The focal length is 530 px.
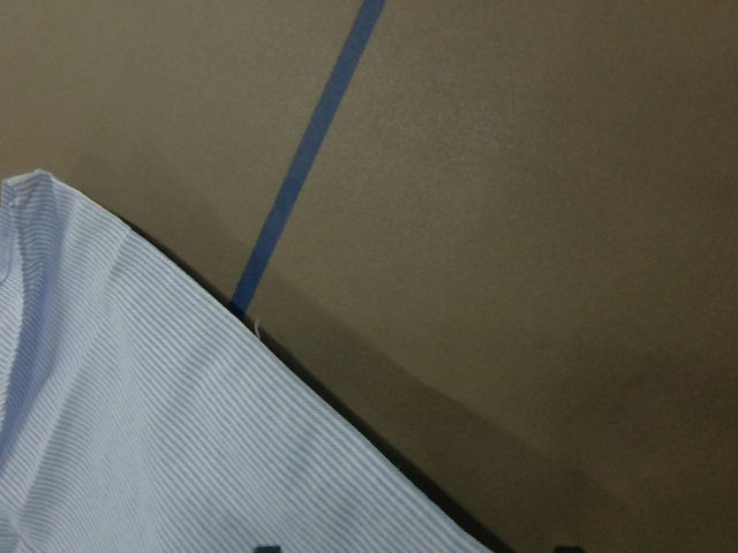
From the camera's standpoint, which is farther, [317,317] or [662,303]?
[317,317]

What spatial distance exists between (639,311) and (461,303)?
53mm

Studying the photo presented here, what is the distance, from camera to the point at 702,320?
14.5 cm

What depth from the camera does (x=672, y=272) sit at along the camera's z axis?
150mm

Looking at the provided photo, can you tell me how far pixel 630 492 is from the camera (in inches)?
5.86

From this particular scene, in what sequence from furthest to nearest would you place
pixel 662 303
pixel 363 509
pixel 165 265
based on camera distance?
1. pixel 165 265
2. pixel 363 509
3. pixel 662 303

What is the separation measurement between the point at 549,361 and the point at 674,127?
77 millimetres

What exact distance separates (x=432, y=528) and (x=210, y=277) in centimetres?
13.8

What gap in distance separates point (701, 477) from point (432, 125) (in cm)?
13.6

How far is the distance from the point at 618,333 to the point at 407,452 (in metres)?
0.078

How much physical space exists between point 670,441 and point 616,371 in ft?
0.074

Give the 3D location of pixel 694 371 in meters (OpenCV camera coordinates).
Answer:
(0.088, 0.026, 0.145)

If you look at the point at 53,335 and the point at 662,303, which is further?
the point at 53,335

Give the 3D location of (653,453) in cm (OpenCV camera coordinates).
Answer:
(7.8, 4.9, 14.7)

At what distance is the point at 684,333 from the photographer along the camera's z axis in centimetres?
14.7

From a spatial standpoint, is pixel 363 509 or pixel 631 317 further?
pixel 363 509

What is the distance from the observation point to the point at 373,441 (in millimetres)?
188

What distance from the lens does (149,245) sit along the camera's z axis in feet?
0.777

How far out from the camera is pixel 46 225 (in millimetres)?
273

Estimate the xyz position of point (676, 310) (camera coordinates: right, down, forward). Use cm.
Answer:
(8.5, 1.0, 14.9)

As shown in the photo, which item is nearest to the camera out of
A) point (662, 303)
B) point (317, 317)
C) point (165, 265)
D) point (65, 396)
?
point (662, 303)

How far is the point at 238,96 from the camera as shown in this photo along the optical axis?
0.240 metres

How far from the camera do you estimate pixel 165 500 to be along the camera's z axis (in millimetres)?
216
